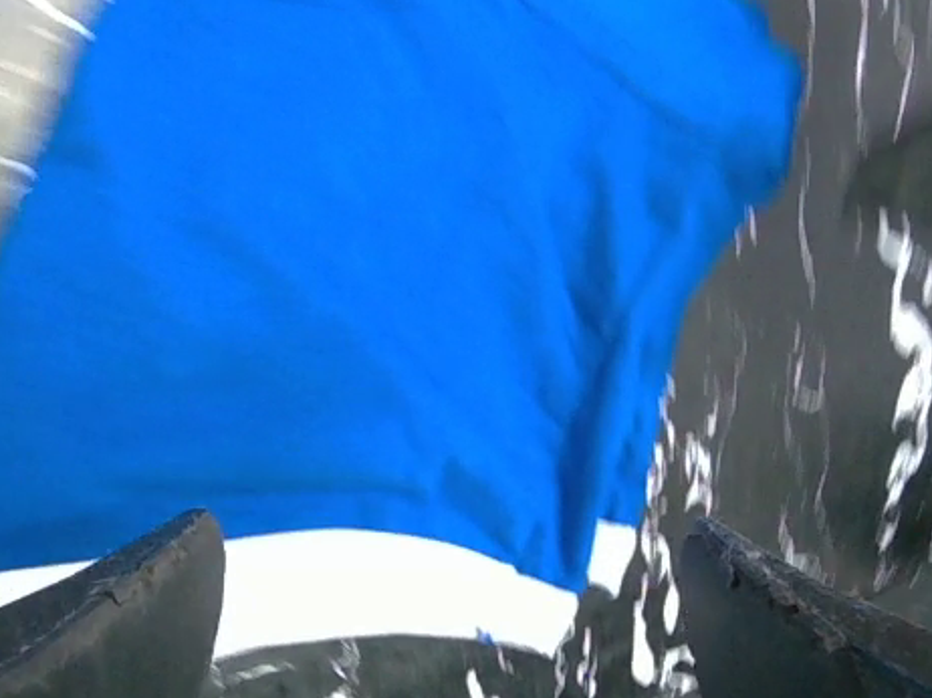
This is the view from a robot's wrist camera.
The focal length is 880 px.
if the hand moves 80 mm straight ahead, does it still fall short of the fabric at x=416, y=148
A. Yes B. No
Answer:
A. Yes
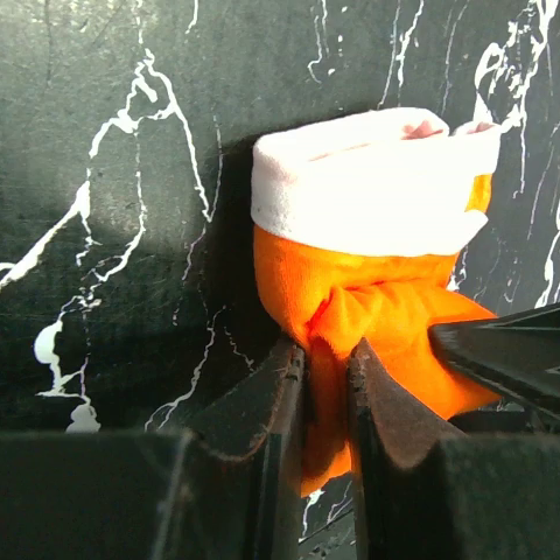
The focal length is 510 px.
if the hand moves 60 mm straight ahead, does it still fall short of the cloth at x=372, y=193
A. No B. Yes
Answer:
A. No
